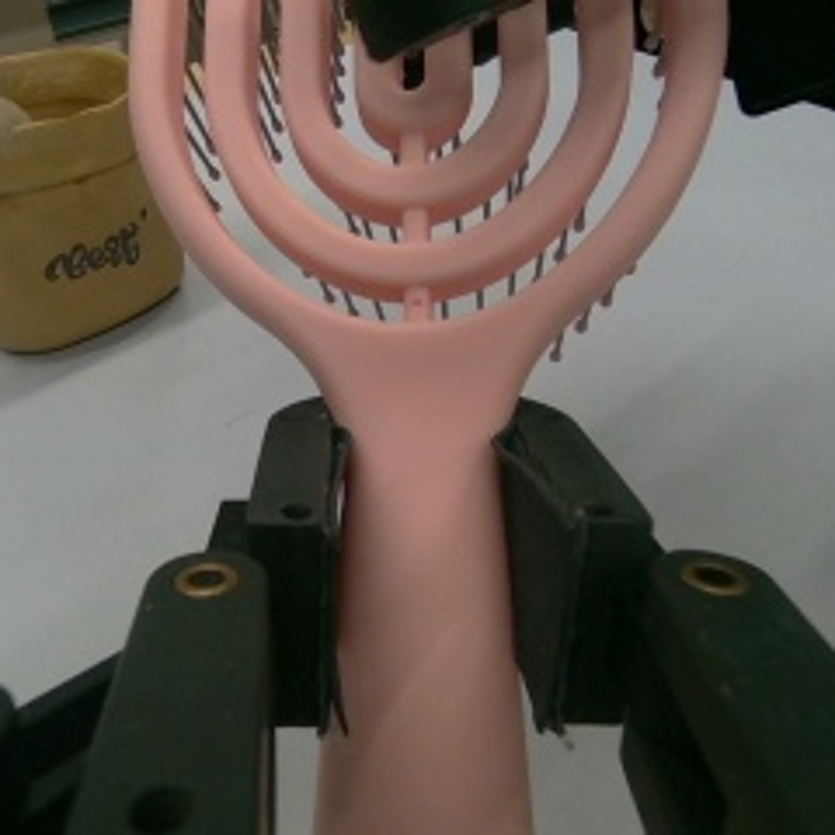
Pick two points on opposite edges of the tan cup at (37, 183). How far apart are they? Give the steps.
Real size ≈ 10.1 cm
Edge pixels: (3, 62), (81, 340)
Size in the image = sqrt((81 - 3)^2 + (340 - 62)^2) = 289 px
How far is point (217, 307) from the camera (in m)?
0.282
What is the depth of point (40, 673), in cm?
17.8
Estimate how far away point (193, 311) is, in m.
0.282
